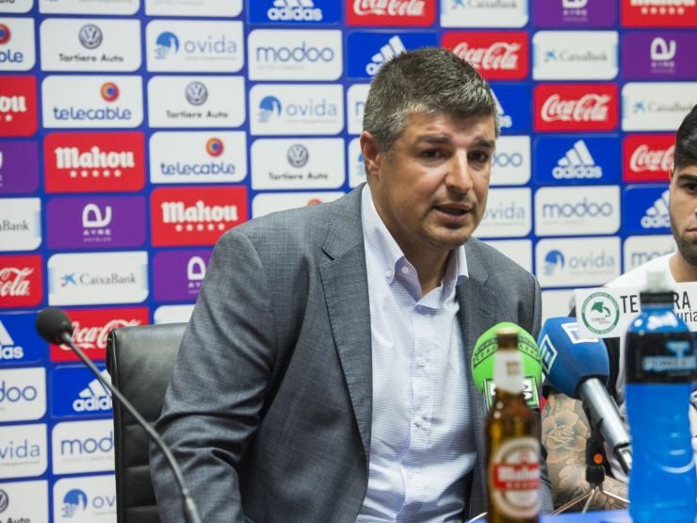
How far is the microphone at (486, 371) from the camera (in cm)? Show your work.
Opposite edges: (491, 326), (491, 404)
Actual span across the line of sight ≈ 9.3 cm
Apparent span = 404 - 326 = 78 px
Focal length ≈ 2790 px
Distance = focal length · actual span / apparent span = 2790 · 9.3 / 78 = 332.7 cm
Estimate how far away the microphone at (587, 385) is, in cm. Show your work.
Opposite edges: (550, 317), (627, 476)
Actual span across the line of sight ≈ 20.7 cm
Apparent span = √((627 - 550)² + (476 - 317)²) = 177 px
Distance = focal length · actual span / apparent span = 2790 · 20.7 / 177 = 326.3 cm
